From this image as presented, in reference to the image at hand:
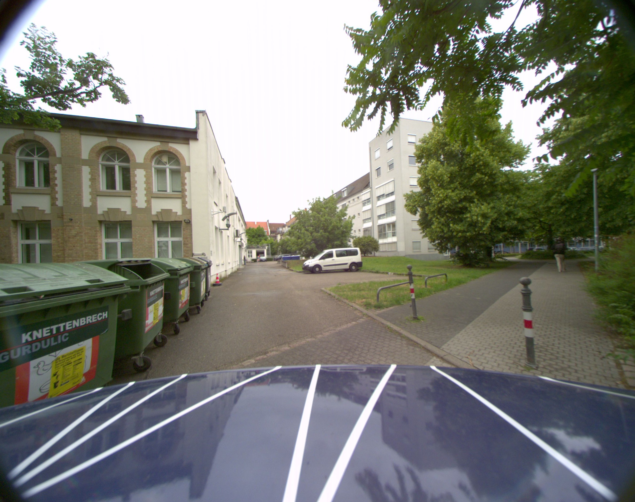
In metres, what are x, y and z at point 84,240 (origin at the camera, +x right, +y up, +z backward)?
(-10.43, 0.57, -9.92)

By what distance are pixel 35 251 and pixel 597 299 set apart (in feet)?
60.5

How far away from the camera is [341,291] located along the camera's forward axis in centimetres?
824

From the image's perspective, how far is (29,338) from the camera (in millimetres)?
1489

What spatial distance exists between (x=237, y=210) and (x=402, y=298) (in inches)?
1053

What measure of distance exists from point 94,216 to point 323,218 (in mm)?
18524

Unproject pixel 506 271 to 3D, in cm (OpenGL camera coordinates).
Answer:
(1169, -111, -1386)

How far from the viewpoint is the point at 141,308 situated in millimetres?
3001

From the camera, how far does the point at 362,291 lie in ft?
26.1

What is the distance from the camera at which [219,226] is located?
14289 millimetres

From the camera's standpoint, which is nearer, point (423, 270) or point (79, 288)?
point (79, 288)

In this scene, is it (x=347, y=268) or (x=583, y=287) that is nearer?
(x=583, y=287)

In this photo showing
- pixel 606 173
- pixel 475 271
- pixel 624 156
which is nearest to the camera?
pixel 624 156

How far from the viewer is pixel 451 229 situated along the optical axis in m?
14.4

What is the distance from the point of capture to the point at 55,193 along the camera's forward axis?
9.65m

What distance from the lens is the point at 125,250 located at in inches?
432

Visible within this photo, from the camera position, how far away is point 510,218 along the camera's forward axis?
1388cm

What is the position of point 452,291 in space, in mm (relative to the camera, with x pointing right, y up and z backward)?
(4830, -1362, -8068)

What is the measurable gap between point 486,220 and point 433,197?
4390mm

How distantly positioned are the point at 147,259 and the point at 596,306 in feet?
47.3

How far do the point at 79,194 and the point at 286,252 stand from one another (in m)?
66.7

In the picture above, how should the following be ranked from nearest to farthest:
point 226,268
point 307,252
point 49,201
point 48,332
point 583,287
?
point 48,332 < point 583,287 < point 49,201 < point 226,268 < point 307,252

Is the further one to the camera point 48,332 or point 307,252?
point 307,252
